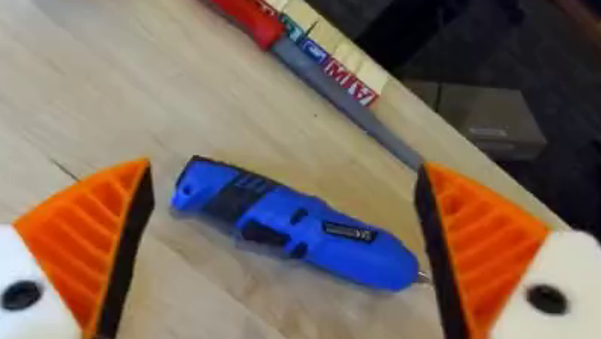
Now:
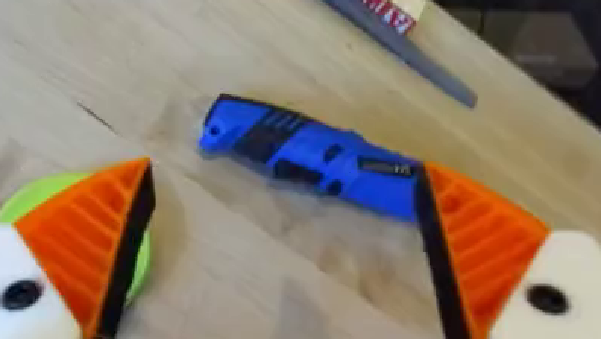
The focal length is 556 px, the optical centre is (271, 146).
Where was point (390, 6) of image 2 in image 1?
[354, 80]
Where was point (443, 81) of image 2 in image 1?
[402, 153]
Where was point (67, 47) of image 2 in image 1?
[46, 106]
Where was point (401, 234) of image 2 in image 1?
[360, 299]
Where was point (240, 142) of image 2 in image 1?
[211, 201]
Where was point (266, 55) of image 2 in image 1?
[236, 121]
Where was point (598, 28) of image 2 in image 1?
[545, 105]
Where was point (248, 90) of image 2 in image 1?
[219, 154]
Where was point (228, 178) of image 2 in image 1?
[195, 239]
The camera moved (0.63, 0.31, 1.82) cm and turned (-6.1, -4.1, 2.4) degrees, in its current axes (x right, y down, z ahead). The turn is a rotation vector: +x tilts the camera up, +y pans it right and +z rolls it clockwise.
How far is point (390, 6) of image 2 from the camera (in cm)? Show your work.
Match in image 1: (354, 80)
Lens distortion: small
Without the rotation = (354, 80) rotated by (6.1, 4.1, -2.4) degrees = (393, 13)
Shift in y = 13 - 6 = 7 px, too small to triangulate
Depth: about 49.1 cm
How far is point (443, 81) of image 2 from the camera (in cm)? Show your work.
Match in image 1: (402, 153)
Lens distortion: small
Without the rotation = (402, 153) rotated by (6.1, 4.1, -2.4) degrees = (445, 87)
Shift in y = 87 - 81 = 6 px, too small to triangulate
Depth: about 50.8 cm
